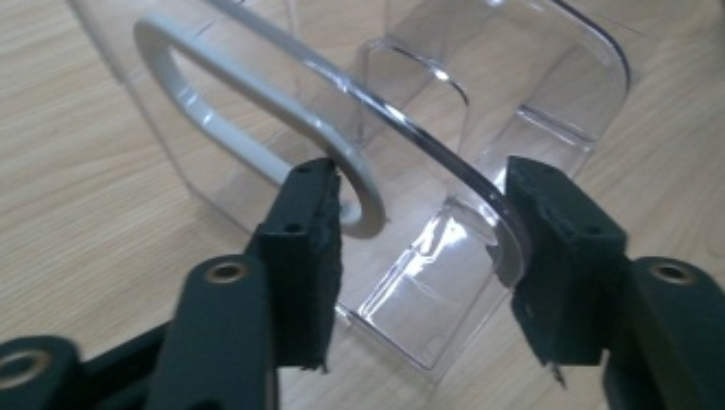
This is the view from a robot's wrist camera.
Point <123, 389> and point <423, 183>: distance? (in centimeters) 19.1
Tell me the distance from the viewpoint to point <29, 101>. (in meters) 0.274
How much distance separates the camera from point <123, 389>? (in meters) 0.070
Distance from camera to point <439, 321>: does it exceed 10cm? Yep.
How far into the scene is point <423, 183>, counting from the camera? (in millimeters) 245
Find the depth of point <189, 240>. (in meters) 0.232
